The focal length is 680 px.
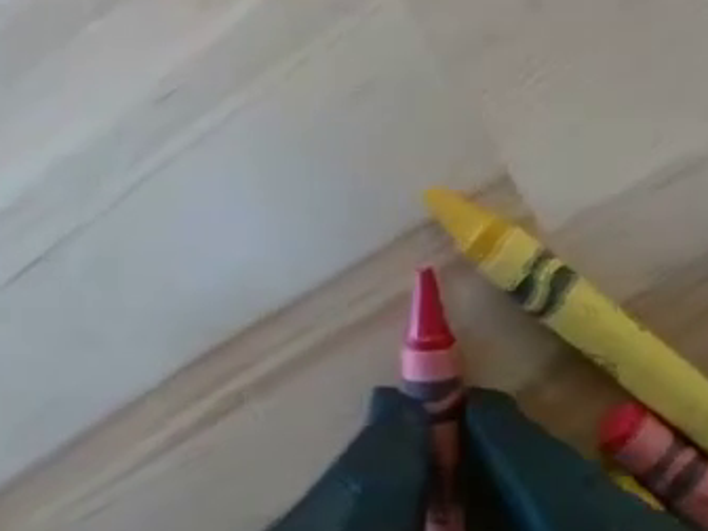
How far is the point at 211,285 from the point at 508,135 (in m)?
0.047

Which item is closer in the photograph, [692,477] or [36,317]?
[692,477]

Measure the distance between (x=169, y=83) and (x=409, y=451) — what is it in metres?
0.062

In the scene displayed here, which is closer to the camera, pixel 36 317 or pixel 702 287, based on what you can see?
pixel 702 287

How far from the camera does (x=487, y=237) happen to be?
3.48 inches

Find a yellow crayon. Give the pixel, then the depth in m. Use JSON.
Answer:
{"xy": [658, 386], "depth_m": 0.084}

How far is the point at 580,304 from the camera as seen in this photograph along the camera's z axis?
85 millimetres

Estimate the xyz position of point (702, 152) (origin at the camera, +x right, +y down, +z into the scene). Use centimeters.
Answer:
(4.4, -1.4, 8.5)

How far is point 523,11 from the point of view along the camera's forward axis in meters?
0.088

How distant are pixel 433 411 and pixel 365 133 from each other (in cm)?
3.9

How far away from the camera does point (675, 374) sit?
0.273 ft

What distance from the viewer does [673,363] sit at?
8.3cm

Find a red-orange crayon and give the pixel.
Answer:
(435, 426)

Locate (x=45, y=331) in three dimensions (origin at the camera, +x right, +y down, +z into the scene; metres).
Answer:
(-0.048, 0.011, 0.109)

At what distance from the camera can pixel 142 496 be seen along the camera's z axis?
10.8cm

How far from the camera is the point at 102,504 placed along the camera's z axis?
110 mm

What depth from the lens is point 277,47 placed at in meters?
0.096
